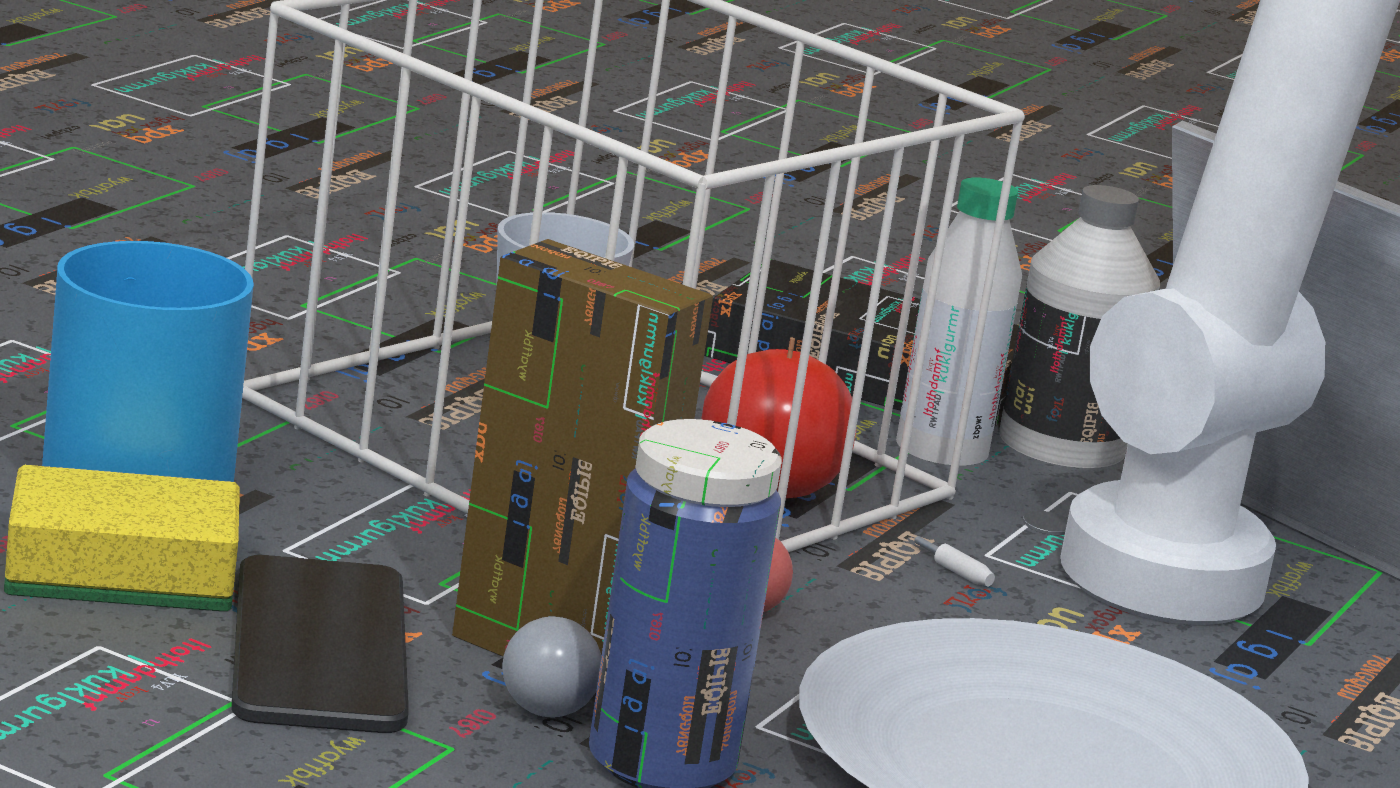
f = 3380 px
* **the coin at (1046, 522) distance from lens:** 172cm
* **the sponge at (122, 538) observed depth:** 148cm
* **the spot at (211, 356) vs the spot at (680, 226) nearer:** the spot at (211, 356)
